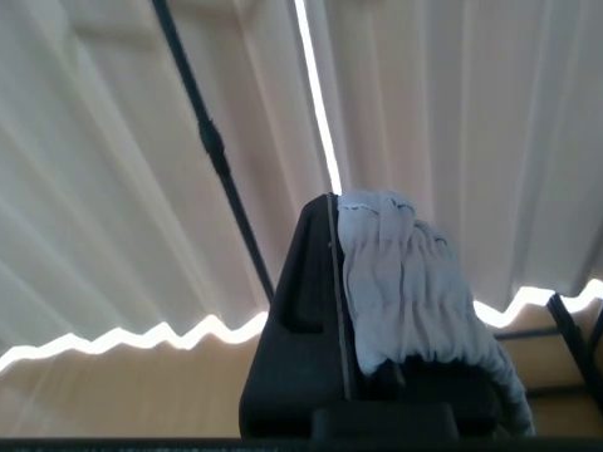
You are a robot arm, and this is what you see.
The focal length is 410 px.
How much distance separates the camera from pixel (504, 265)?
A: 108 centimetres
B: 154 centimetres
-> A: 108 centimetres
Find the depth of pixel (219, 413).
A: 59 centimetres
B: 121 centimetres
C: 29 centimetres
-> B: 121 centimetres
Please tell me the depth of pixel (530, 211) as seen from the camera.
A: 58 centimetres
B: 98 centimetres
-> B: 98 centimetres
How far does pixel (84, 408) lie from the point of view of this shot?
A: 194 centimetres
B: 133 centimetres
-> B: 133 centimetres
